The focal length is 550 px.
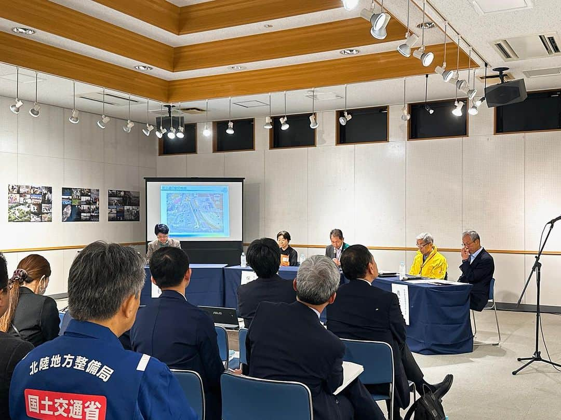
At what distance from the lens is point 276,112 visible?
10195 millimetres

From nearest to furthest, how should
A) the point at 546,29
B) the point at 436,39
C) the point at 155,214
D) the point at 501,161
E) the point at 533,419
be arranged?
the point at 533,419
the point at 546,29
the point at 436,39
the point at 501,161
the point at 155,214

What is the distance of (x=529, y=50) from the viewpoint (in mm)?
5746

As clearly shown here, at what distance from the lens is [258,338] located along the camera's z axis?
259 centimetres

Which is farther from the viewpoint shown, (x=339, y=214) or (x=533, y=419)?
(x=339, y=214)

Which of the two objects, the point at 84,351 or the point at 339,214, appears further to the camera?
the point at 339,214

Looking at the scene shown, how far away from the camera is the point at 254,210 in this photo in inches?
423

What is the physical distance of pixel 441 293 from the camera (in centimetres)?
578

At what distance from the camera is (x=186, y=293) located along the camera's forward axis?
7.23 meters

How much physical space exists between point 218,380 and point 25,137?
24.9 feet

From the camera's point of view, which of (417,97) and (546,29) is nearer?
(546,29)

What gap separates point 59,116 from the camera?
9.52 m

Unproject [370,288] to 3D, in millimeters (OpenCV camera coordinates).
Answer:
(574, 499, 3529)

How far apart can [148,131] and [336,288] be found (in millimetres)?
6377

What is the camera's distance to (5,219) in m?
8.66

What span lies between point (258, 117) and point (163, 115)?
1.77 m

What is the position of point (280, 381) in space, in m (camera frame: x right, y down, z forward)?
(0.00, 0.72, 2.32)

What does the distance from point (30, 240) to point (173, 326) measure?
730cm

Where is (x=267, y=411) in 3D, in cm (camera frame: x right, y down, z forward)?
(-5, 87, 239)

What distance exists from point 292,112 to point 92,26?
14.6 feet

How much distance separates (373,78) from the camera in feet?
23.7

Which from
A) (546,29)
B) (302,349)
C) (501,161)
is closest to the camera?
(302,349)

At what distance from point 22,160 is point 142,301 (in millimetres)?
3648
